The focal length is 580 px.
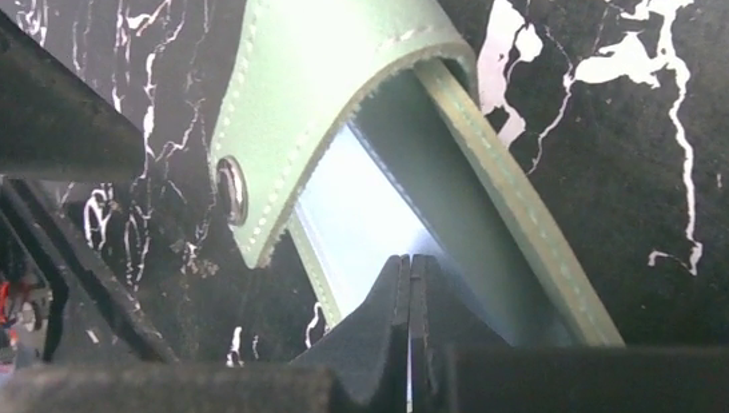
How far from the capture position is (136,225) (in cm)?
29.0

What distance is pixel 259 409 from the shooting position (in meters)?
0.033

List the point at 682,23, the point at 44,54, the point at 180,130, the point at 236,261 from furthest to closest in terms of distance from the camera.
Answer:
the point at 180,130 > the point at 236,261 > the point at 44,54 > the point at 682,23

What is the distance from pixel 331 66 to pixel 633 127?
70 millimetres

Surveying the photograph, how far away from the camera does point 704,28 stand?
0.359 ft

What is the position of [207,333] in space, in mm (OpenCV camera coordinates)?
(-66, 54, 253)

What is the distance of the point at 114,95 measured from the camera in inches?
11.58

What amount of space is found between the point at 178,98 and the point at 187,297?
0.283 ft

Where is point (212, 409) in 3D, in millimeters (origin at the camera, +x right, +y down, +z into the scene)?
(-8, 11, 33)

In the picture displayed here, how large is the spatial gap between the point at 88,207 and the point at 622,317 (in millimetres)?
290

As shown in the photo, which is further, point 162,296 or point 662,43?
point 162,296

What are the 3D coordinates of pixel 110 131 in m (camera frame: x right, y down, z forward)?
(-0.063, -0.019, 0.149)

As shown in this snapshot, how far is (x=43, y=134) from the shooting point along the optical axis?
0.486 ft

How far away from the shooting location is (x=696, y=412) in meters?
0.030

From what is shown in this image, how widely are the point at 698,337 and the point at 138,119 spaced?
0.816 feet

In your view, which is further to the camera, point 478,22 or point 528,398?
point 478,22

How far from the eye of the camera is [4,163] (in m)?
0.152

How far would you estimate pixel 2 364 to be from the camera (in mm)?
463

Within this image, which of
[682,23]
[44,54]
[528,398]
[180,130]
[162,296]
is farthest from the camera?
[162,296]

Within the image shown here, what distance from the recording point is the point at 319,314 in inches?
7.91

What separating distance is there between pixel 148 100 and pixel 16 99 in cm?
13.0

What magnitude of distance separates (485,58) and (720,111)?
0.058 meters

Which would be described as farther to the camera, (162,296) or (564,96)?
(162,296)
